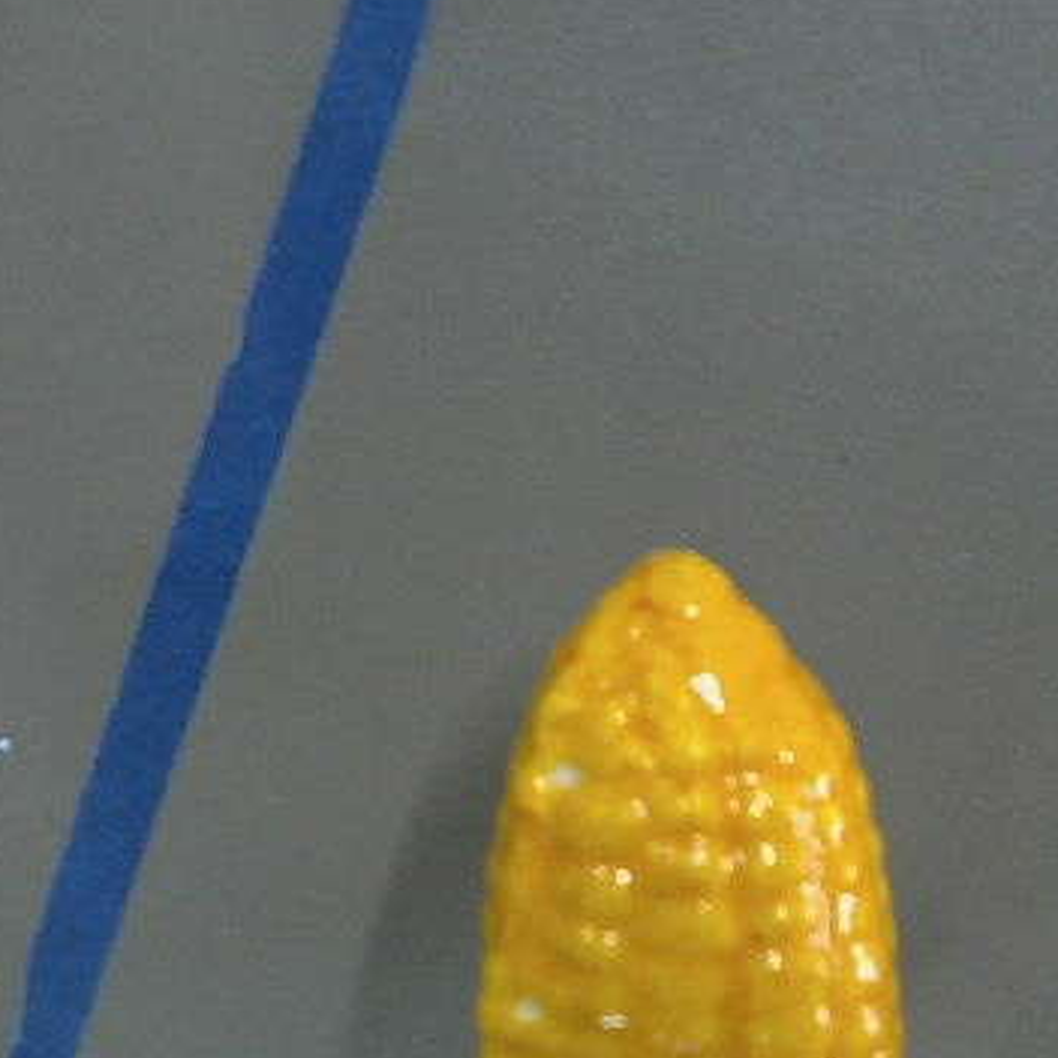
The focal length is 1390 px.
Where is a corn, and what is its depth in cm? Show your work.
Location: (692, 1026)
Endpoints: (488, 924), (891, 924)
Span in pixels = 891 − 488 = 403 px
Physical span ≈ 3.8 cm
Depth = focal length × physical span / span in pixels = 1390 × 3.8 / 403 = 13.1 cm
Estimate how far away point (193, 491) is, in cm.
17.5
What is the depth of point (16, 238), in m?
0.171
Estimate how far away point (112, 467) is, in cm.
17.5
